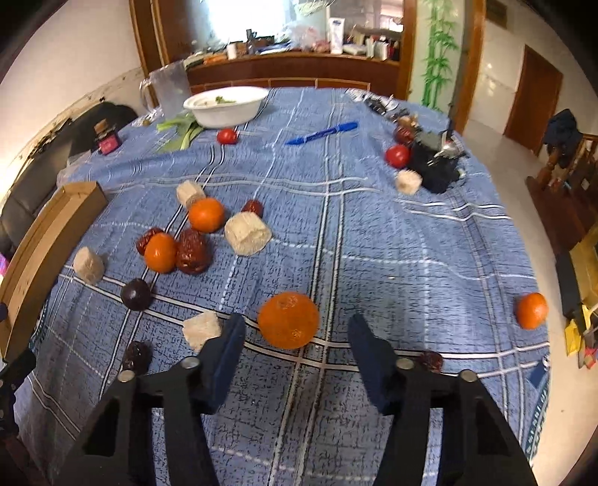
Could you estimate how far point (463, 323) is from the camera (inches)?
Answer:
5.1 inches
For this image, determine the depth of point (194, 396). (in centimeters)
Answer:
6.0 centimeters
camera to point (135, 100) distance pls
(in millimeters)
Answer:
990 millimeters
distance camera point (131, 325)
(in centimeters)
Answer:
14.8 centimeters
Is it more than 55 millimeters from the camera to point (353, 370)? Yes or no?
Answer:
Yes
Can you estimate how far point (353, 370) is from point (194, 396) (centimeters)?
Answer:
9.8 centimeters
